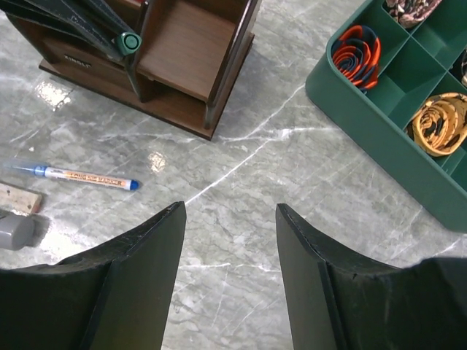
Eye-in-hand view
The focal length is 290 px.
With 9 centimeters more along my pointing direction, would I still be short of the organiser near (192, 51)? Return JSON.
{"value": true}
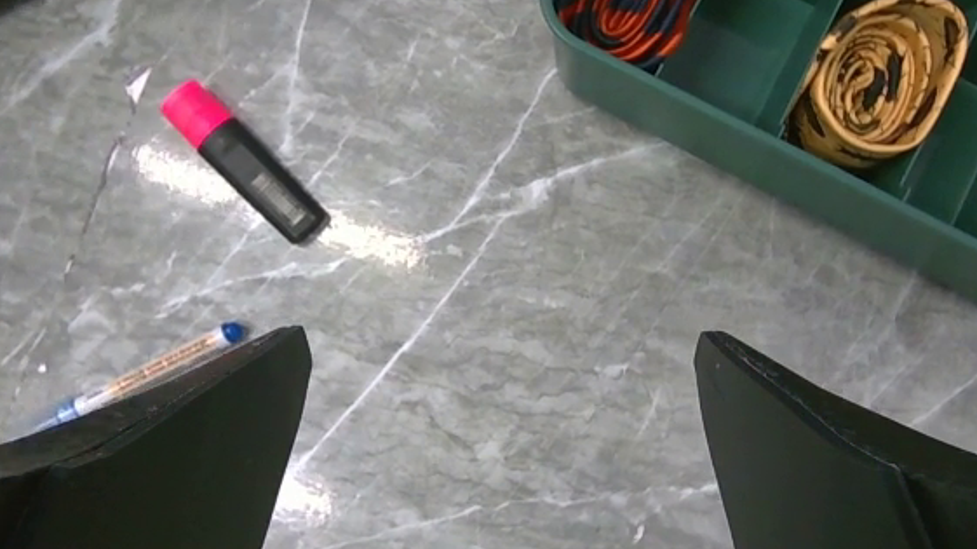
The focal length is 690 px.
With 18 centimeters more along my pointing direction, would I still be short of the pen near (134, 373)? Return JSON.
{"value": false}
